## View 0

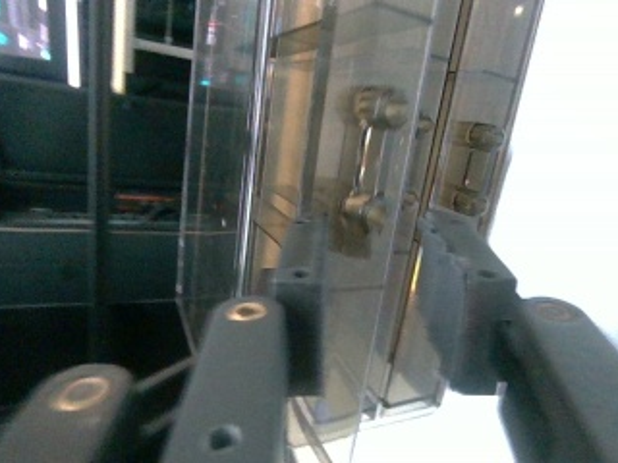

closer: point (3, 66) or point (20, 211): Point (3, 66).
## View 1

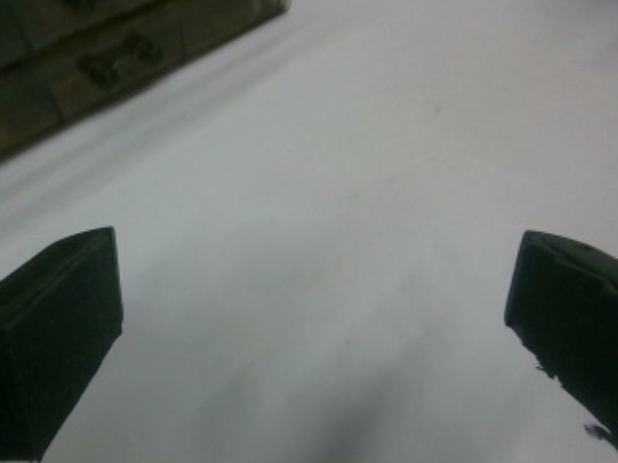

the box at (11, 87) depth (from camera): 0.16m.
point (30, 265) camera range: 0.07m.
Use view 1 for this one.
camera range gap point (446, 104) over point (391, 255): 0.06m.
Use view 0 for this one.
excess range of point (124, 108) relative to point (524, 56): 1.30m.
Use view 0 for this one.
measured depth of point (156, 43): 1.43m.
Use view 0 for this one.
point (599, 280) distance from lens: 0.13m.
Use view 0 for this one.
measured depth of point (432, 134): 0.15m.
